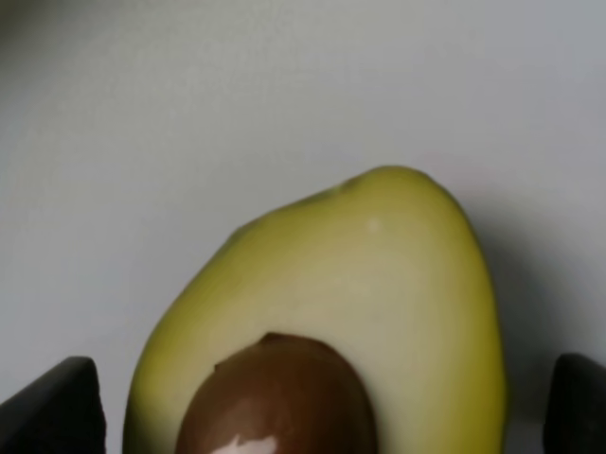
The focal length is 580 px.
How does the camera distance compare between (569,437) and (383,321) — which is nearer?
(383,321)

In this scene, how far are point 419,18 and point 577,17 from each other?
0.099 ft

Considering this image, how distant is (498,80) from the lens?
0.387 ft

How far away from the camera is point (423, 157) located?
0.124 metres

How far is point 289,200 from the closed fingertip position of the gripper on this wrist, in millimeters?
38

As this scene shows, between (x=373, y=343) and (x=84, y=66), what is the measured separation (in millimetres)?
87

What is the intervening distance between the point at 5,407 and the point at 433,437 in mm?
69

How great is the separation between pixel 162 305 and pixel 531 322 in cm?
8.9

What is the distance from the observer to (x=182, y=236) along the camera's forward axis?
0.138 metres

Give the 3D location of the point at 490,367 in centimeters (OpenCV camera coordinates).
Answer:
(3.0, 2.2, 9.3)

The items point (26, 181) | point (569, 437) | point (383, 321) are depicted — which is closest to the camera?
point (383, 321)

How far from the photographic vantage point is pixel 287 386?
0.089 metres

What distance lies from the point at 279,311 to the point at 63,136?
0.232 ft

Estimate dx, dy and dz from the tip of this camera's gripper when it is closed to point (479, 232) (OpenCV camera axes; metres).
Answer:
(0.036, -0.029, 0.009)

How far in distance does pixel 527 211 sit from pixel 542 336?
31 millimetres

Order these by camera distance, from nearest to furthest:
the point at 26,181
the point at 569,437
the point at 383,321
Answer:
the point at 383,321, the point at 569,437, the point at 26,181

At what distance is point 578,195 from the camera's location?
125 mm

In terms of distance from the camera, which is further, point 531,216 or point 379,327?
point 531,216

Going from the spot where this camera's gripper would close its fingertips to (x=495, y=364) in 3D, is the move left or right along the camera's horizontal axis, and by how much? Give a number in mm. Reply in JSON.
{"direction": "right", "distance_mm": 28}

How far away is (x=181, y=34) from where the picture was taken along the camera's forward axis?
0.123 meters

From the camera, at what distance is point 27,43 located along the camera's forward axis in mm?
128

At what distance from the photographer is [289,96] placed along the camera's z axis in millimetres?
124

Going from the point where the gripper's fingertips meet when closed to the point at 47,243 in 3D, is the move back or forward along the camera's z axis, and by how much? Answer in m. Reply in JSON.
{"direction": "forward", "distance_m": 0.024}

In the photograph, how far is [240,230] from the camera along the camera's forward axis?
0.109m

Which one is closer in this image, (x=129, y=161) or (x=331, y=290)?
(x=331, y=290)

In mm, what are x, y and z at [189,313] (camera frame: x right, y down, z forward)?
(-21, 16, 105)

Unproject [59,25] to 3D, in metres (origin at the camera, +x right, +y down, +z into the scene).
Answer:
(-0.053, -0.044, 0.125)
